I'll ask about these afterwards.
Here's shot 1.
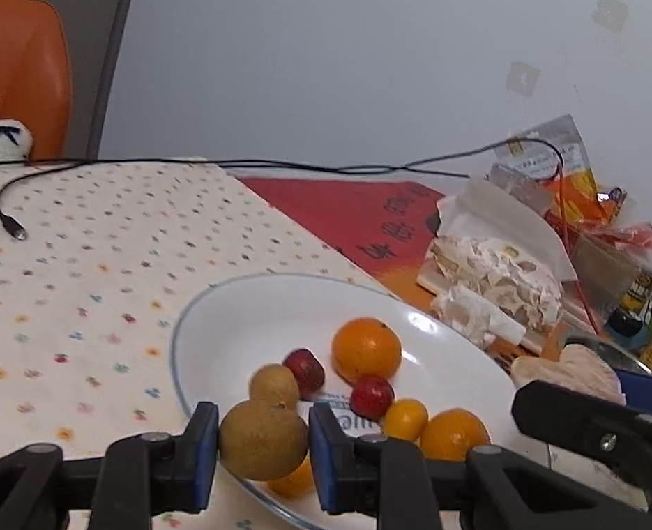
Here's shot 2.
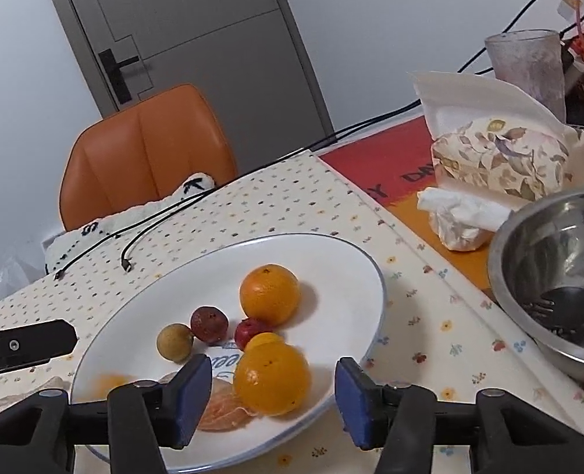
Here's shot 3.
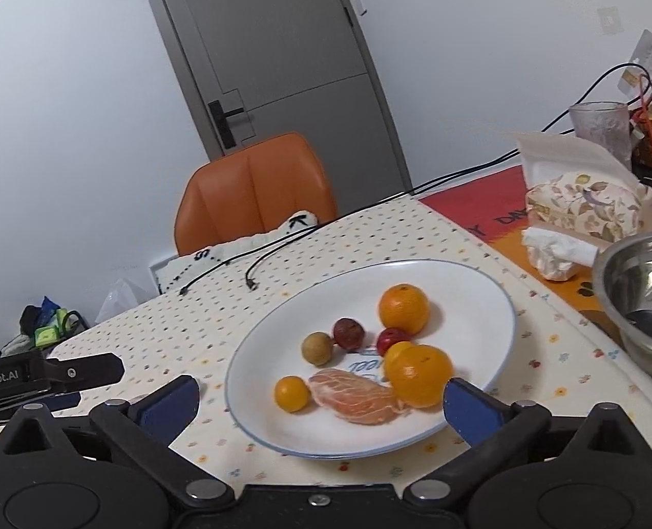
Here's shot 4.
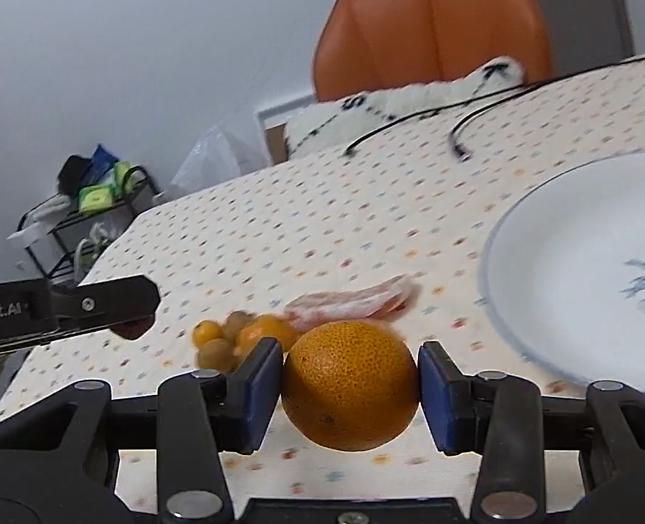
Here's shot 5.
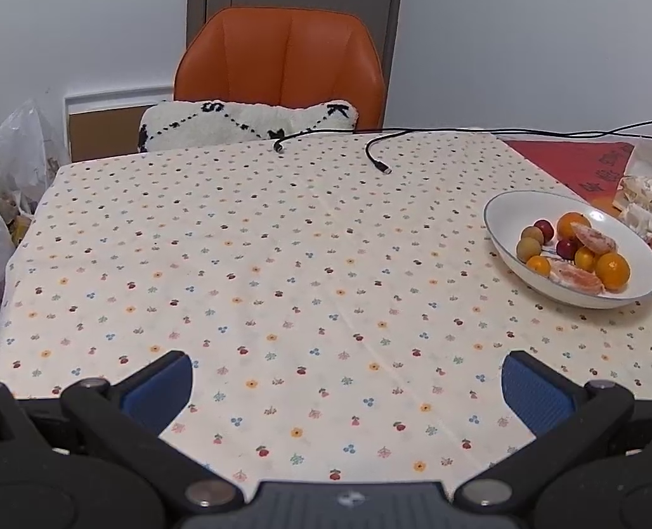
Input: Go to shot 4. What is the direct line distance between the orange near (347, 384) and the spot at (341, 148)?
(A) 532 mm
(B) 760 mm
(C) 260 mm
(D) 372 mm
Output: (A) 532 mm
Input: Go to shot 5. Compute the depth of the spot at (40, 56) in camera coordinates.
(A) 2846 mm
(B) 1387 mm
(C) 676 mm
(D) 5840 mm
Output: (B) 1387 mm
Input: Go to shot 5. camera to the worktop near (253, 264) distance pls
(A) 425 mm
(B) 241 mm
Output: (A) 425 mm
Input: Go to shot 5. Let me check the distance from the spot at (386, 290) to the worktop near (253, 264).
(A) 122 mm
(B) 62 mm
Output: (A) 122 mm
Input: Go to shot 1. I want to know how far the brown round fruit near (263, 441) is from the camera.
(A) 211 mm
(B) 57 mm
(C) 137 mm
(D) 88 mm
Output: (C) 137 mm
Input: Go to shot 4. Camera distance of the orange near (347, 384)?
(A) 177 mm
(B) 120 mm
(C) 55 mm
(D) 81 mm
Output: (B) 120 mm
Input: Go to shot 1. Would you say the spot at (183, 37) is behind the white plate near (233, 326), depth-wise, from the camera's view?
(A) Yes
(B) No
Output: (A) Yes
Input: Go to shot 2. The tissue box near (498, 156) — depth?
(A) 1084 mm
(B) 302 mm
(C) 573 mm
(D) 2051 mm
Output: (B) 302 mm
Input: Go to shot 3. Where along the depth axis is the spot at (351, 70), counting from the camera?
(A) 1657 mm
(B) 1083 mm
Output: (A) 1657 mm
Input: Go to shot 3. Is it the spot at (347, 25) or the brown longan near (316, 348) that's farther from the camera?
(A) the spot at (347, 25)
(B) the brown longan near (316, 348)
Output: (A) the spot at (347, 25)
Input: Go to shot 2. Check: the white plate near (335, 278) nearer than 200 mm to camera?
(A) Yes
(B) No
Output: (B) No
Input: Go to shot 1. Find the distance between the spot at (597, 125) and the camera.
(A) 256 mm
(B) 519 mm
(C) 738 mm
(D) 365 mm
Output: (C) 738 mm
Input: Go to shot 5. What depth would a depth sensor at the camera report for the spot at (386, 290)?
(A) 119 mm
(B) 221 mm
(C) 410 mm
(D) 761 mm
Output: (C) 410 mm
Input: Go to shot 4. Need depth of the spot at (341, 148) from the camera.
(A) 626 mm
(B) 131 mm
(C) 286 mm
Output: (A) 626 mm
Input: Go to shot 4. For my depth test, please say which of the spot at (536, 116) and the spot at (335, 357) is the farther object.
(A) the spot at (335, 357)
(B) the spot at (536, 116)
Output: (B) the spot at (536, 116)
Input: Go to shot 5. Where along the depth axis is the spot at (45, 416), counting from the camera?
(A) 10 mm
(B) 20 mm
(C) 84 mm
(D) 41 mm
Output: (C) 84 mm
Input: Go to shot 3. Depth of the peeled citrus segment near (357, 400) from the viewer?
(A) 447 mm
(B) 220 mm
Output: (B) 220 mm
